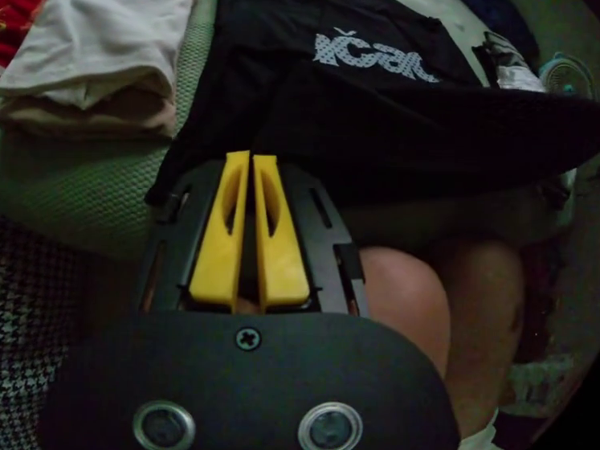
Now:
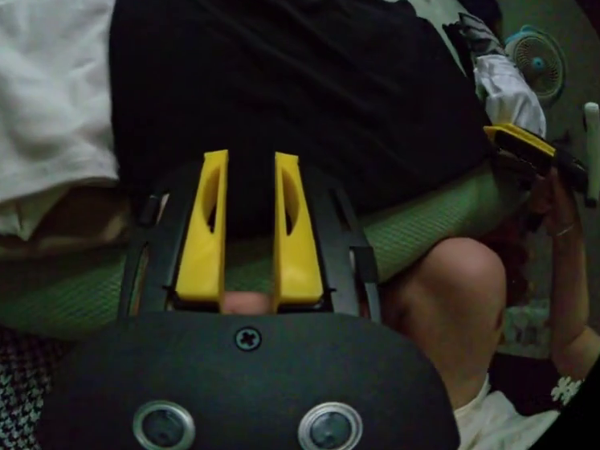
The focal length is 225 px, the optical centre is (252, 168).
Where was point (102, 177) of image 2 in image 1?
[163, 75]
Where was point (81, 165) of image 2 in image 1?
[151, 58]
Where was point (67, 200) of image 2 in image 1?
[127, 93]
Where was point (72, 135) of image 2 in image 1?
[150, 42]
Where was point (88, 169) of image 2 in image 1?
[155, 62]
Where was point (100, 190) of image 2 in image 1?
[152, 94]
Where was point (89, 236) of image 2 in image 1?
[133, 121]
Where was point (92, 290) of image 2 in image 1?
[115, 175]
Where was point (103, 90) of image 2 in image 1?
[177, 31]
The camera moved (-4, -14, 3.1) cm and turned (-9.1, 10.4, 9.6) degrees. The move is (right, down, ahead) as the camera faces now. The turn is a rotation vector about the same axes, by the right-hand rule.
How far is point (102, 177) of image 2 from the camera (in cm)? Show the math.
In image 1: (163, 75)
Lens distortion: too large to triangulate
Depth ~ 17.8 cm
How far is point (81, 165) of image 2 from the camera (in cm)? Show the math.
In image 1: (151, 58)
Lens distortion: too large to triangulate
Depth ~ 16.1 cm
